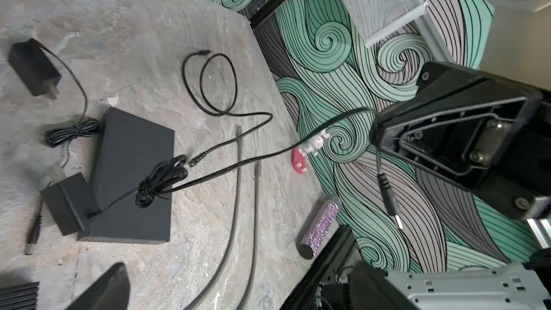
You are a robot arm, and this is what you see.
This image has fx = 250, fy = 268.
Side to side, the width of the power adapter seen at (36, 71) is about 3.9 cm.
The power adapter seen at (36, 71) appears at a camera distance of 29.2 cm.
